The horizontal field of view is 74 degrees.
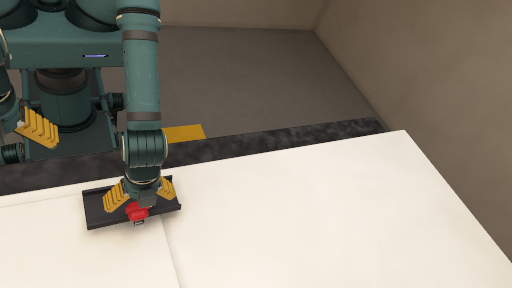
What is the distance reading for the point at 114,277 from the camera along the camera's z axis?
2.419 feet

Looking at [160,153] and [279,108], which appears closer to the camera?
[160,153]

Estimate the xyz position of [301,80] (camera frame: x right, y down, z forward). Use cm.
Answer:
(36.8, -51.4, 272.9)

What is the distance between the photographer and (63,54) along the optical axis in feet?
3.018

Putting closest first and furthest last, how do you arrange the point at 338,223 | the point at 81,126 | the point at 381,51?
the point at 338,223
the point at 81,126
the point at 381,51

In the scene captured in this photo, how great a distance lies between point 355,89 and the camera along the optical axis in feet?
9.454

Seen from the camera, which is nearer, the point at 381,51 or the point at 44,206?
the point at 44,206

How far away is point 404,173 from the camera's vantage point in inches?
49.54

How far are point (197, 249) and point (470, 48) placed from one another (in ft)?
6.831

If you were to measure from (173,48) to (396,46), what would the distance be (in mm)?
1662

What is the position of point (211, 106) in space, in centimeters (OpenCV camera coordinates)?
(-29.5, -24.9, 223.8)

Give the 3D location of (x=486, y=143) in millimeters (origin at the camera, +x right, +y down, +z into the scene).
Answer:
(1404, -3, 2055)

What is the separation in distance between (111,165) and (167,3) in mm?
1924

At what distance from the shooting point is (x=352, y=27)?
2876 millimetres

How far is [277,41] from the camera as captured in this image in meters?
2.995

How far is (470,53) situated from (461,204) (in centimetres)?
126.3

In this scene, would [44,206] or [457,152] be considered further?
[457,152]

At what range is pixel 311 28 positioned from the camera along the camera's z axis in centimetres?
330.4

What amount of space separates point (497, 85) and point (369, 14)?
1131 mm

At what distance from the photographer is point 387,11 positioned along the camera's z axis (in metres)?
2.550

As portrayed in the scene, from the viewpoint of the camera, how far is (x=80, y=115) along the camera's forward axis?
3.991 ft

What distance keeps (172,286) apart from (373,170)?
0.797 metres

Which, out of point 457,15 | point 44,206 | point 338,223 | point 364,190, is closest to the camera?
point 44,206
